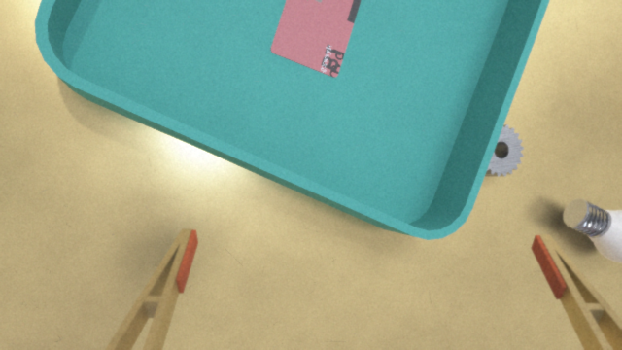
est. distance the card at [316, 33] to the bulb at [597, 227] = 10.9 inches
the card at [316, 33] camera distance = 14.9 inches
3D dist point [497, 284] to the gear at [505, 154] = 4.3 inches
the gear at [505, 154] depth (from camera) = 16.0 inches
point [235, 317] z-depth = 14.4 inches
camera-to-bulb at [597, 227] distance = 16.4 inches
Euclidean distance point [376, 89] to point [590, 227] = 8.3 inches
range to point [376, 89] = 15.5 inches
